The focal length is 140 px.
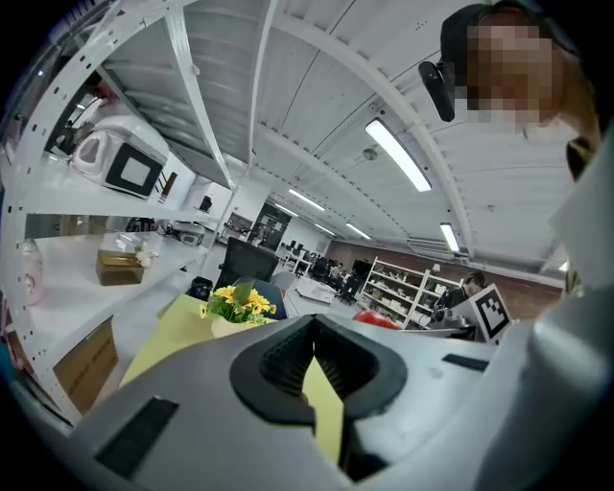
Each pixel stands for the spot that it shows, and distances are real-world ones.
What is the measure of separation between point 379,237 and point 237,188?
4768 millimetres

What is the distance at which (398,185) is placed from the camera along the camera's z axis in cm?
235.3

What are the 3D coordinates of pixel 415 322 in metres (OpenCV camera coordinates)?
(2.819, 2.085, 3.064)

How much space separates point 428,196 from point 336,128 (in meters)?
1.989

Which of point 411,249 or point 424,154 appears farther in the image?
point 411,249

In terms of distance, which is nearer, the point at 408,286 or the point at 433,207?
the point at 433,207

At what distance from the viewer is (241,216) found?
504.9cm

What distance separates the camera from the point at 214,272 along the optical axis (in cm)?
252.4

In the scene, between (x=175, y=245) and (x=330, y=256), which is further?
(x=330, y=256)

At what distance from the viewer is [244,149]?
1.374 metres

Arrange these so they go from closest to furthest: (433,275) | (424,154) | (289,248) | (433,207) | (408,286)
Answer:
(424,154) → (433,207) → (433,275) → (408,286) → (289,248)

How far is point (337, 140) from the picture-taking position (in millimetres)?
2027

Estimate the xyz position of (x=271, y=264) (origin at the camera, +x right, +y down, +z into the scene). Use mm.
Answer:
(-333, 172, 1225)

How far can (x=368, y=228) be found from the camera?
5.058 metres

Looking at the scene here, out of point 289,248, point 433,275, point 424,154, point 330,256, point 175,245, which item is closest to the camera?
point 175,245

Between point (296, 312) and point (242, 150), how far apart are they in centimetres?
277.0

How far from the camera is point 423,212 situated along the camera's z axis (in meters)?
2.652

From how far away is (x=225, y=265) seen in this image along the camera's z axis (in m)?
1.241

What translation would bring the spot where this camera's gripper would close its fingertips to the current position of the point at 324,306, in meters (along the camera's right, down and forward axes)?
(0.388, 1.567, 3.482)

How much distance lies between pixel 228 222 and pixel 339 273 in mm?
4418

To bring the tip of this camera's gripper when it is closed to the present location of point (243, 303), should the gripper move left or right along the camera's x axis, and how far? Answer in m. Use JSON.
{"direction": "left", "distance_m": 0.192}

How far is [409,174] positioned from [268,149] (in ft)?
9.767

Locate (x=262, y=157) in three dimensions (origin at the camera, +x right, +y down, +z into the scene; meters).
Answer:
(-1.270, -2.341, 3.472)

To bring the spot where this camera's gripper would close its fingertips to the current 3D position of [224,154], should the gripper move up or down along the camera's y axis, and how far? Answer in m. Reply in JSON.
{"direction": "up", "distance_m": 1.331}

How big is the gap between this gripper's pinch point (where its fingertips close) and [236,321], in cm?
39.6

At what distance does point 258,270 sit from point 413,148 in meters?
2.388

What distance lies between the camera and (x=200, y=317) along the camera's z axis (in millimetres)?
398
